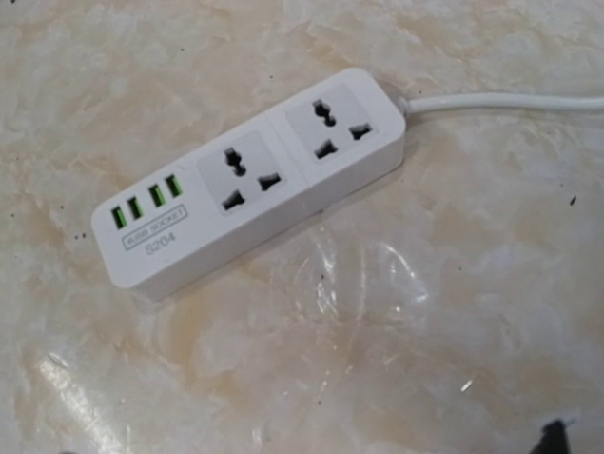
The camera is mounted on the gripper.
Tell me if point (125, 170) is nearer to the camera than 20 inches. Answer: Yes
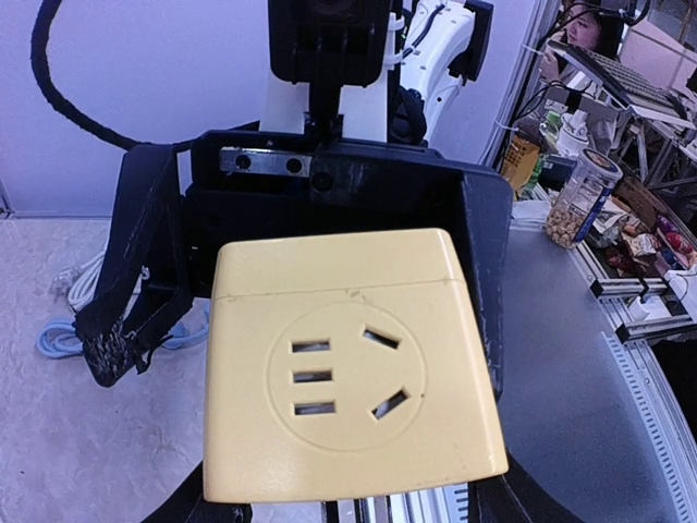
Tell me if point (76, 465) is nearer to the camera than 30 inches. Answer: Yes
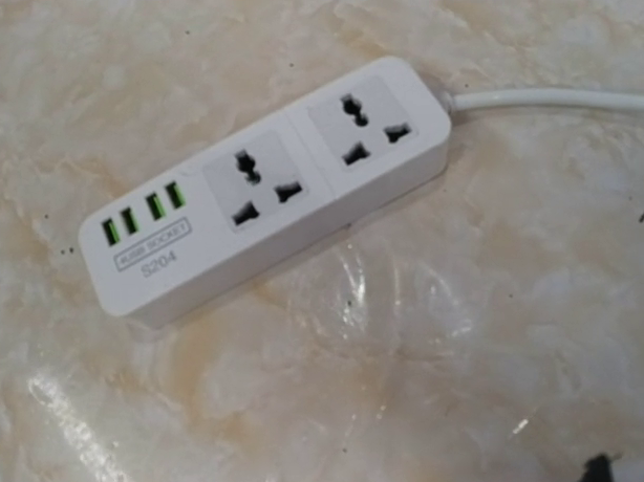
Tell me if point (387, 459) is nearer to the camera than 4.6 inches. Answer: No
